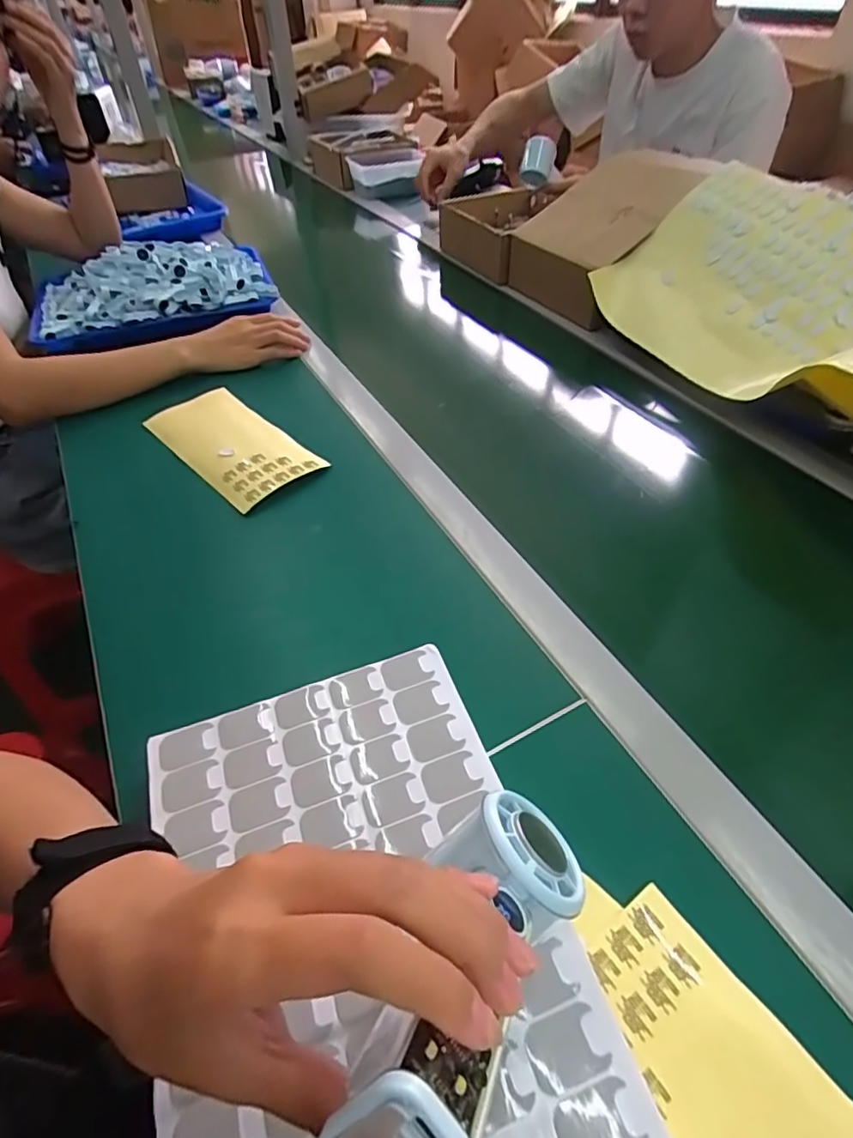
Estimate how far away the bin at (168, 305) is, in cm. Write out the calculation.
Edge pixels: (28, 333), (275, 284)
Real size ≈ 36.4 cm
Apparent size = sqrt((275 - 28)^2 + (333 - 284)^2) = 252 px
Focal length ≈ 550 px
Depth = focal length * real size / apparent size = 550 * 36.4 / 252 = 79.4 cm
